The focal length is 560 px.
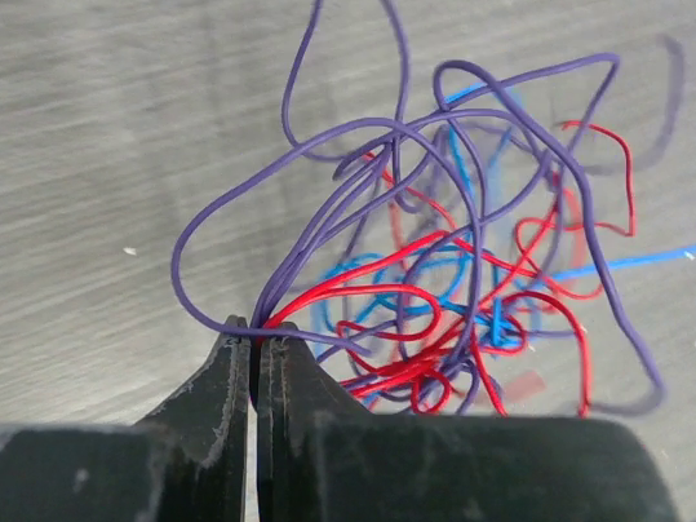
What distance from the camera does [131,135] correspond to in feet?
0.65

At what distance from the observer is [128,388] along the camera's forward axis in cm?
21.7

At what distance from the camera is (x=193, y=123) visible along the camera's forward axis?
0.21m

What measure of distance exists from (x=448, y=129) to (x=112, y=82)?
14.5cm

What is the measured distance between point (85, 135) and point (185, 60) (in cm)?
4.6

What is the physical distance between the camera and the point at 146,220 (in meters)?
0.21

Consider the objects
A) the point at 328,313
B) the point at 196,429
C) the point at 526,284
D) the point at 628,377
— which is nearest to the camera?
the point at 196,429

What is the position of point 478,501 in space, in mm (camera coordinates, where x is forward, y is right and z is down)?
(32, 7, 13)

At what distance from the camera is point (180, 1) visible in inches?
7.75

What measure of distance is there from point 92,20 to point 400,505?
20.4 cm

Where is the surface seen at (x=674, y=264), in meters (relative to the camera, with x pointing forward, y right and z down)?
(0.341, 0.183, 0.002)

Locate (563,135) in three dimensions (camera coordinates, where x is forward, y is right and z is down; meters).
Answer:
(0.287, 0.103, -0.061)

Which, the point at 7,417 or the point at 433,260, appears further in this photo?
the point at 433,260

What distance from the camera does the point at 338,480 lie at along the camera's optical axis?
3.2 cm

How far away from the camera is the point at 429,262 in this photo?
0.871 feet

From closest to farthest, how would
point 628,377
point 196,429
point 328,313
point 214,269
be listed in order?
point 196,429 → point 214,269 → point 328,313 → point 628,377

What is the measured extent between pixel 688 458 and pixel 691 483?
0.02m

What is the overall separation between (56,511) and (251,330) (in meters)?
0.10

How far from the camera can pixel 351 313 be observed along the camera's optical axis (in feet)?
0.82

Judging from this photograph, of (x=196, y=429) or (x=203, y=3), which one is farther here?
(x=203, y=3)

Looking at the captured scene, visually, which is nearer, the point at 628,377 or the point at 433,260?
the point at 433,260

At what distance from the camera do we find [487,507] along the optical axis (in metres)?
0.03

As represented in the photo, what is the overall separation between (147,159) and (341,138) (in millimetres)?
80
